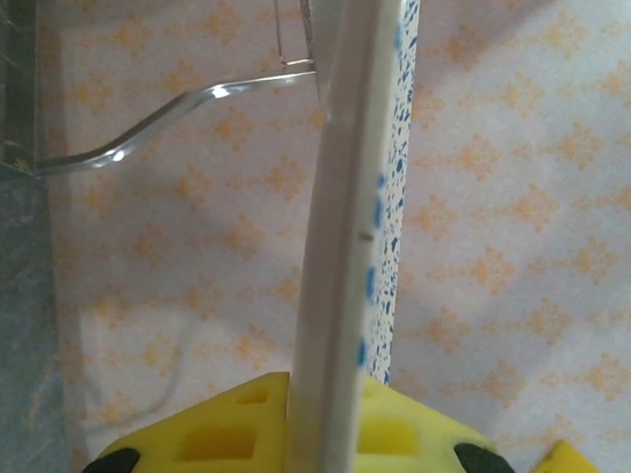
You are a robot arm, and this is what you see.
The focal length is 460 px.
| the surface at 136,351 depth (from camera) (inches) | 23.5 |
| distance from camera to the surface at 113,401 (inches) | 23.5 |
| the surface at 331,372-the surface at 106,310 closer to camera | surface at 331,372 |
